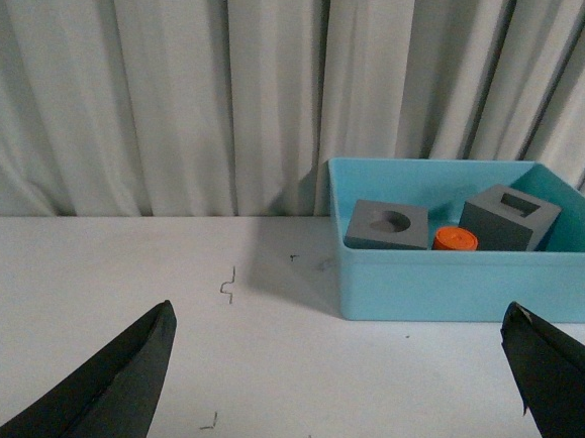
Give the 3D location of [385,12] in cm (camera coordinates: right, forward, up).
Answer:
(10.9, 47.1, 24.2)

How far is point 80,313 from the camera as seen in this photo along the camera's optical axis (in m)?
0.46

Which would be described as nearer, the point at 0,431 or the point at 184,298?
the point at 0,431

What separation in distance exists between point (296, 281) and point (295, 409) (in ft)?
0.58

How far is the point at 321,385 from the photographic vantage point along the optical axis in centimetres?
38.4

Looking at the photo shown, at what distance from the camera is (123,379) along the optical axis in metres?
0.07

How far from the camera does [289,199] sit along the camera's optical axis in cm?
63.2

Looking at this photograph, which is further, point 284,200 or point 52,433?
point 284,200

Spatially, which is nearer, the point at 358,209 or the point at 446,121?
the point at 358,209

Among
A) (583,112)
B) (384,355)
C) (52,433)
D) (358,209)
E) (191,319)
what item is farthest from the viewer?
(583,112)

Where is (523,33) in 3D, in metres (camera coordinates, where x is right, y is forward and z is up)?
(0.290, 0.501, 0.232)

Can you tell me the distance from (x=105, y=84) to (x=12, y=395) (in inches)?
14.67

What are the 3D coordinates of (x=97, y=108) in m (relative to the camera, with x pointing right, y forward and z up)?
(-0.259, 0.534, 0.147)

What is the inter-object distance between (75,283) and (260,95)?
0.34m

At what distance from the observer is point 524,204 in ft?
1.72

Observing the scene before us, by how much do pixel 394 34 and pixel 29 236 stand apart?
0.58 m

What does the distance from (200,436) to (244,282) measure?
0.20 meters

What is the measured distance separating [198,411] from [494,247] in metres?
0.40

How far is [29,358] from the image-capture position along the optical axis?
40.8 cm

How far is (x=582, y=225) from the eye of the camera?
49.1 cm

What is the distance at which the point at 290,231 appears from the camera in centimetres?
60.9

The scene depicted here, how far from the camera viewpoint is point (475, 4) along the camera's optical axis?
0.48 metres

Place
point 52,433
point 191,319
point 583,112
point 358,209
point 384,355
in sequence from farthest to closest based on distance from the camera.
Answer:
point 583,112
point 358,209
point 191,319
point 384,355
point 52,433
